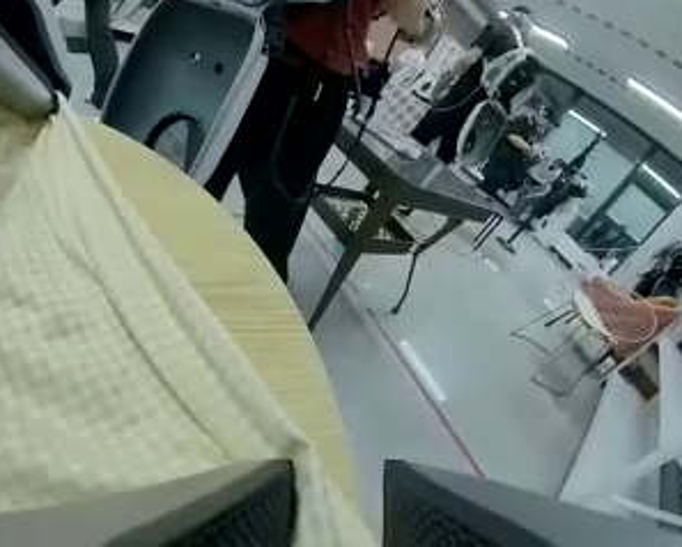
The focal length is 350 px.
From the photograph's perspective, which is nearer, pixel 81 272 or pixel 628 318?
pixel 81 272

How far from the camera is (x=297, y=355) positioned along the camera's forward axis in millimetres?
182

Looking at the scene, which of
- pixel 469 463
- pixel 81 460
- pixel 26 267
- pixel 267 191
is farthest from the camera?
pixel 469 463

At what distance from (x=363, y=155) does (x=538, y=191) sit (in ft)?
7.450

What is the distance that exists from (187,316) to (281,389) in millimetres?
57

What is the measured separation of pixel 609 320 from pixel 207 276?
274.5 centimetres

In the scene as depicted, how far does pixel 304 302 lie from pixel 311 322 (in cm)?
17.3

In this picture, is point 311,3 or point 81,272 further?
point 311,3

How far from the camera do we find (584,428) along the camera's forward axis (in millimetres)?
1753

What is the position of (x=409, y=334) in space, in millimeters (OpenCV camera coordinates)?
(331, 290, 1613)

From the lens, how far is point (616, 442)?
1519 millimetres

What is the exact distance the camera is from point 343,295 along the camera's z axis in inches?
62.07

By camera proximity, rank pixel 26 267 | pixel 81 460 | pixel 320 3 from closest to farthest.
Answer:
pixel 81 460 → pixel 26 267 → pixel 320 3

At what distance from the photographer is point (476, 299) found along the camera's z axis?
2270mm

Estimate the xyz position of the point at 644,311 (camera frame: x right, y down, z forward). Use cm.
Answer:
(209.6, 23.5, 192.9)

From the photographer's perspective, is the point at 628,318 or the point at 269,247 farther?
the point at 628,318

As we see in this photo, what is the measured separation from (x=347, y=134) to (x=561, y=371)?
7.251ft

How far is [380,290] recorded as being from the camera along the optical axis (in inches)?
69.13

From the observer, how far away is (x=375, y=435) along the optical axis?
1.088 meters

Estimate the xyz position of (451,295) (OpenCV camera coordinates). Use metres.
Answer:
(0.699, 0.134, 2.124)

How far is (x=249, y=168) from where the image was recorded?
810 millimetres

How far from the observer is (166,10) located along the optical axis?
52.9 centimetres

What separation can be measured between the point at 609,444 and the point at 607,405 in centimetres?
45.0
